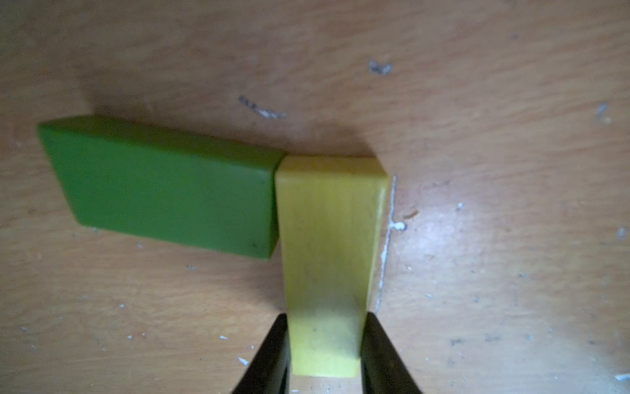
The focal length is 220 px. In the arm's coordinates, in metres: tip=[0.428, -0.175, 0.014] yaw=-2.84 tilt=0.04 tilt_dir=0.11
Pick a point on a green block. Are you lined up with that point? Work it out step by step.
Green block: pixel (149, 181)
Where the gripper would land: (322, 324)
Gap right in the image ≈ -0.045 m
Gap up in the image ≈ 0.066 m
Image right, in the arm's axes = (cos(yaw), sin(yaw)) = (cos(-2.84), sin(-2.84)) = (-0.955, -0.297)
Image up, in the arm's axes = (-sin(yaw), cos(yaw)) = (0.297, -0.955)
Move = gap right · image right + gap up · image up = -0.045 · (-0.955, -0.297) + 0.066 · (0.297, -0.955) = (0.063, -0.050) m
Goal = tip + move = (0.428, -0.175) + (0.063, -0.050) = (0.491, -0.225) m
Distance to move = √(0.063² + (-0.050)²) = 0.080 m
Lined up (within 0.02 m)? 0.080 ≥ 0.02, so no
